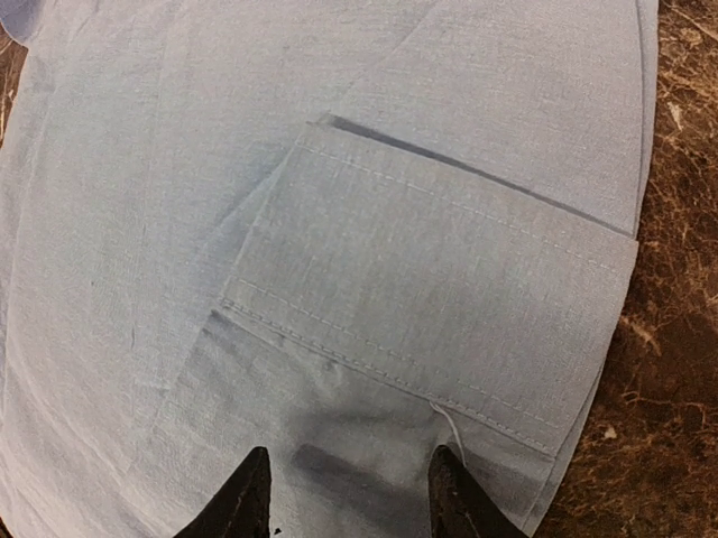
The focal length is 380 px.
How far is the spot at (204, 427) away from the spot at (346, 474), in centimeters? 5.1 cm
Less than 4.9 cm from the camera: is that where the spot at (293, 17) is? no
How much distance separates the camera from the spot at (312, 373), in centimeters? 10.5 cm
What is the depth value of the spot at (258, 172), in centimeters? 11.4 cm
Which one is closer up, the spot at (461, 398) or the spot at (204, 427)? the spot at (461, 398)
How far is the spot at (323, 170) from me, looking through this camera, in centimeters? 10.7 cm
